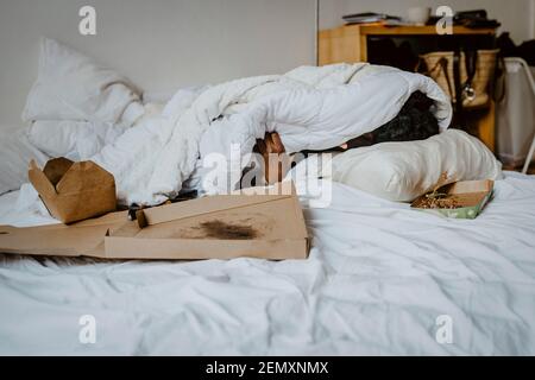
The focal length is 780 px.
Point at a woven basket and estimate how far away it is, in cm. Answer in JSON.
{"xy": [478, 78], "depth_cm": 322.1}
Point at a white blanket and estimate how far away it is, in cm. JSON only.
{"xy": [256, 114], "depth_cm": 225.5}
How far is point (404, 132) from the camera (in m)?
2.397
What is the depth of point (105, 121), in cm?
273.8
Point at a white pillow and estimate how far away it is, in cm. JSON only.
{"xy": [415, 165], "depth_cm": 212.7}
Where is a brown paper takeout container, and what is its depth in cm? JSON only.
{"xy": [74, 189], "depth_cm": 189.5}
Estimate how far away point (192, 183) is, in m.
2.247
